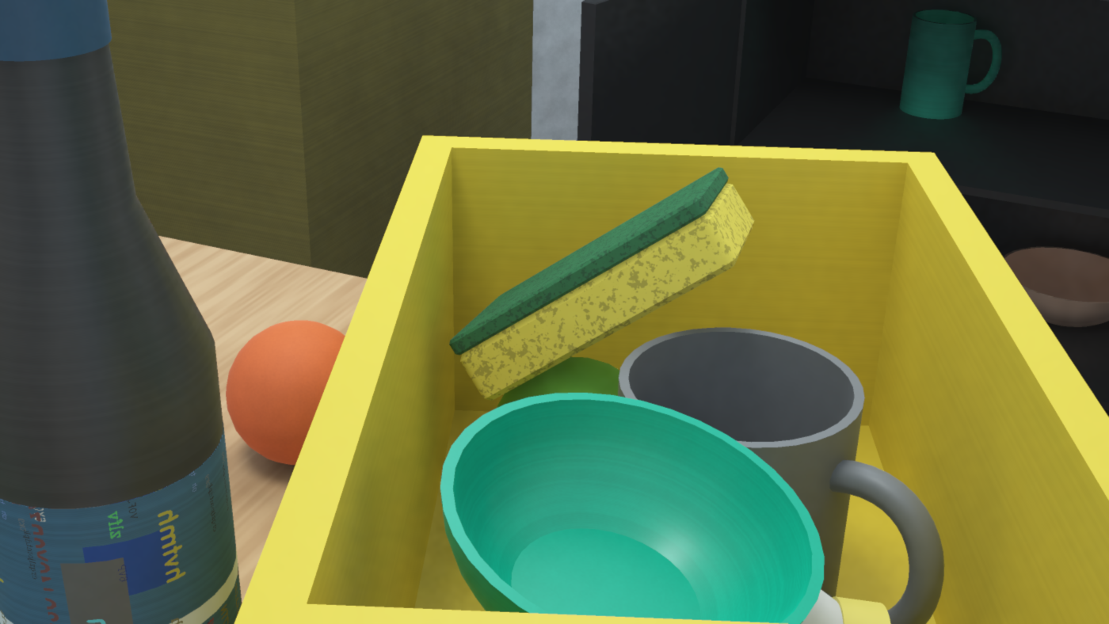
[request] Of the spot at pixel (323, 587) and the sponge at (606, 285), which is a longer way from the camera?
[reply] the sponge at (606, 285)
[request] Out of the spot at pixel (650, 188) and the spot at pixel (309, 306), which is closer in?
[reply] the spot at pixel (650, 188)
[request] How far into the scene is the ball at (281, 386), counting from the camera?
[reply] 49.3 cm
[request] Which one's nearer, the spot at pixel (554, 127) or the spot at pixel (660, 314)?
[reply] the spot at pixel (660, 314)
[request] For this image, determine the depth of the spot at pixel (2, 35).
[reply] 26.7 cm
[request] What's the distance to the spot at pixel (40, 17) from the camera position?
[reply] 26.7 cm
